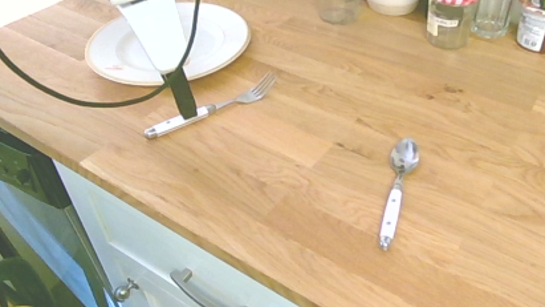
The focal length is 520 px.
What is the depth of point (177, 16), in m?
0.517
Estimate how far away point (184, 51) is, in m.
0.534
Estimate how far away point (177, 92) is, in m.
0.602
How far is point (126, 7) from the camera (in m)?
0.502
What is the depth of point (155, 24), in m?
0.510
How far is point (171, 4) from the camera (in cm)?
51.2
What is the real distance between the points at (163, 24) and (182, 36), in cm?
2.2
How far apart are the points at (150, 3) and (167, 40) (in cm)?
3.9
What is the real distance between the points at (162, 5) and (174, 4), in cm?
1.1
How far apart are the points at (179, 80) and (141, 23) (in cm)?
10.2
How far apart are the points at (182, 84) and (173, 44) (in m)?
0.083
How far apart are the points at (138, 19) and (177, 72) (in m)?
0.094
